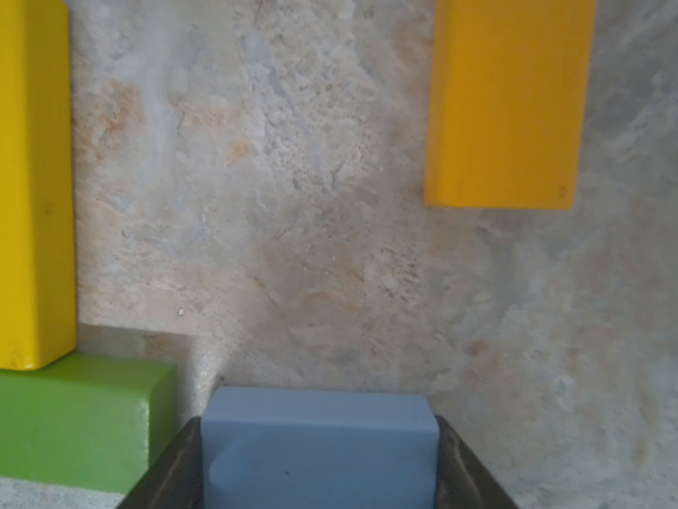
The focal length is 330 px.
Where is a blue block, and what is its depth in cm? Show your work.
Pixel: (309, 454)
Edges: (202, 452), (436, 452)
Apparent size = 436 - 202 = 234 px
True size: about 5.8 cm
Distance from the camera = focal length * true size / apparent size = 330 * 5.8 / 234 = 8.2 cm
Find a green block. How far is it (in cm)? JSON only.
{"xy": [74, 424], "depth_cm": 8.9}
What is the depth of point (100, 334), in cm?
10.1
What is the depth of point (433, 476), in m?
0.08
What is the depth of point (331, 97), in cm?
8.9
